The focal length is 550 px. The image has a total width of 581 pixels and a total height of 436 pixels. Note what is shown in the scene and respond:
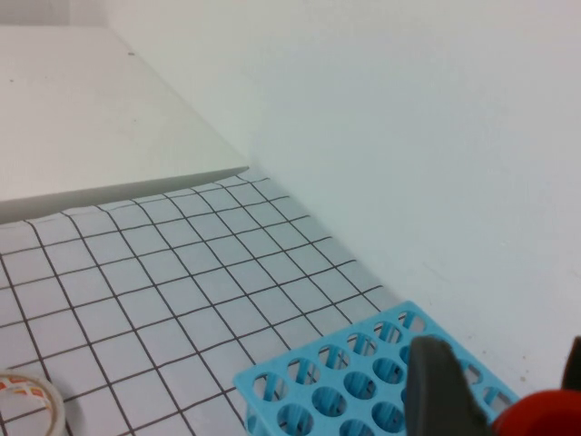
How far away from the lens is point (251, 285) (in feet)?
1.90

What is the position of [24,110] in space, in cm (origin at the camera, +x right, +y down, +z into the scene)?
(-37.0, -16.5, 79.3)

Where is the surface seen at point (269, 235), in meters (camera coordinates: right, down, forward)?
(-0.017, 0.013, 0.656)

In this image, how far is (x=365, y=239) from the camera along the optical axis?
1.998ft

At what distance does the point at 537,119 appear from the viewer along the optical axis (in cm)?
42.6

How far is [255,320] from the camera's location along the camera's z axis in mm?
538

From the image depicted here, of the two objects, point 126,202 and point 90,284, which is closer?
point 90,284

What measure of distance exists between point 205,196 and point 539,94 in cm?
40.9

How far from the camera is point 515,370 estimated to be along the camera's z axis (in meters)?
0.48

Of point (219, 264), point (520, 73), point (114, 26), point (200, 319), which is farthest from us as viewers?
point (114, 26)

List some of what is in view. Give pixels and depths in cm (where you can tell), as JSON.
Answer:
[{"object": "rack", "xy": [318, 390], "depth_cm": 41.6}, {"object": "red cap", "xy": [544, 417]}]

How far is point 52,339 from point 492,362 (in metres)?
0.39

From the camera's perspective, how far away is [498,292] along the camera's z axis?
0.48 meters

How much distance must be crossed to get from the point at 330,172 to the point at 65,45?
64.7 cm

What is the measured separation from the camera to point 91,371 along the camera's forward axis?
451mm

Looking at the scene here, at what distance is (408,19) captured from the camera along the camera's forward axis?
509 millimetres

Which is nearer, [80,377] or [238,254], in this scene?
[80,377]
